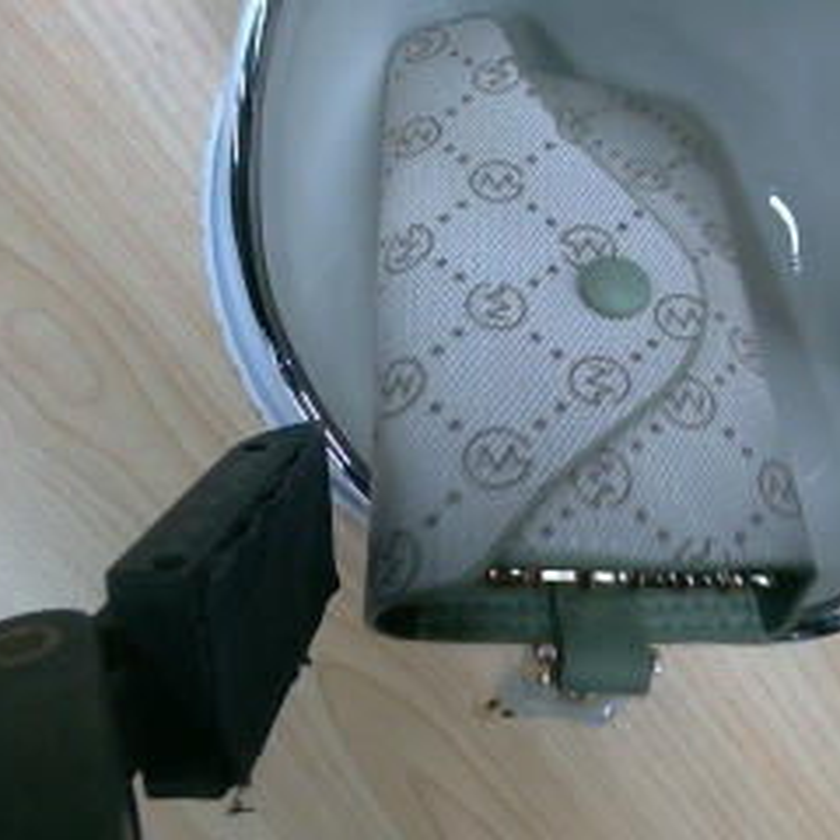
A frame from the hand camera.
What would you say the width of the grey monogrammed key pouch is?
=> 0.057 metres
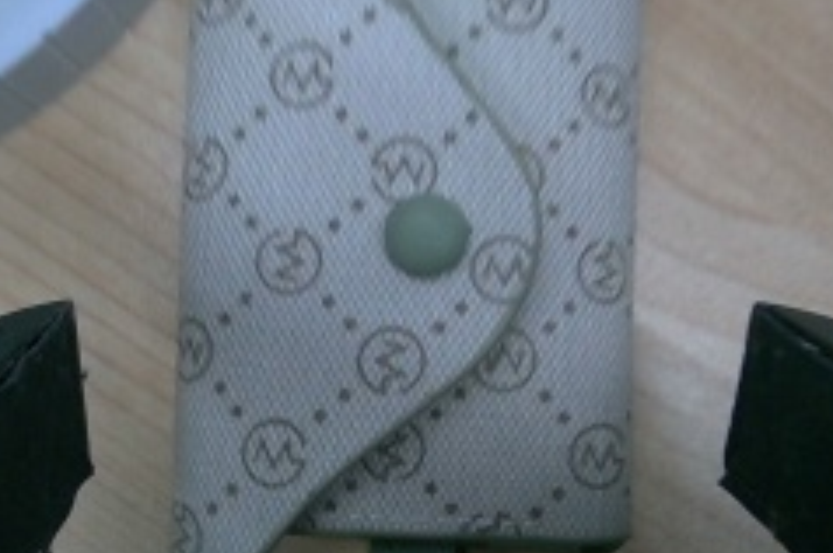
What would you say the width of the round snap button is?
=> 0.010 metres
